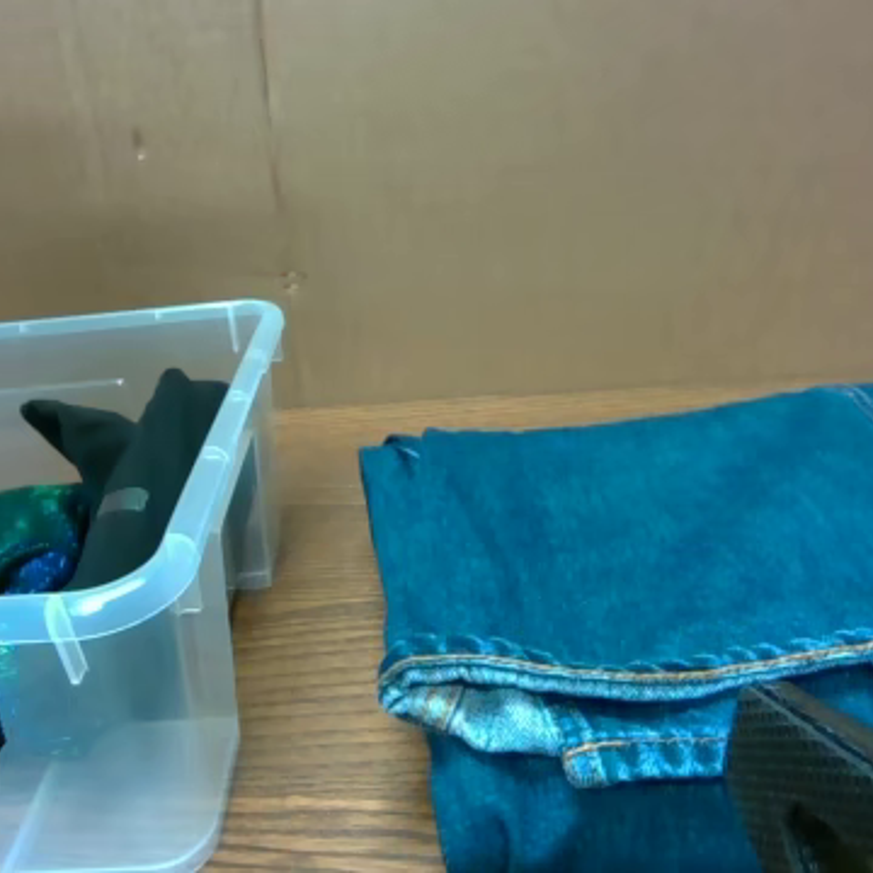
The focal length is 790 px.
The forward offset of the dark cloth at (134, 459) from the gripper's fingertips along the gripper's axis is 25.2 centimeters.
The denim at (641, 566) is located 27.0 centimeters from the end effector's fingertips.
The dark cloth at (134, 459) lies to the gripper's left.
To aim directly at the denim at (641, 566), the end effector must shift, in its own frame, down.
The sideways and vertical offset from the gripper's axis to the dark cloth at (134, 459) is 10.6 centimeters to the left and 9.0 centimeters down.
